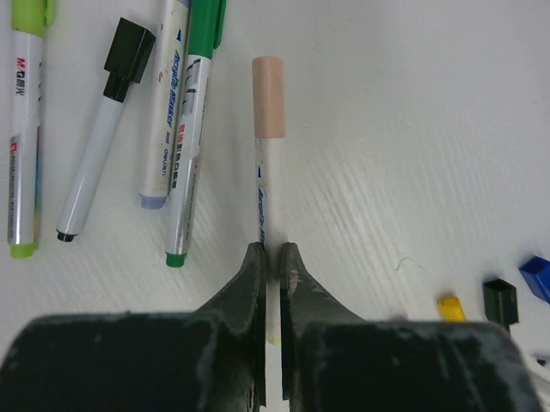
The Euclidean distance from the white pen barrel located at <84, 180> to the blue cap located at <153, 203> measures 3.3 cm.
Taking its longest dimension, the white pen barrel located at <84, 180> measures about 6.9 cm.
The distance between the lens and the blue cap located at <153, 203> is 15.7 cm.
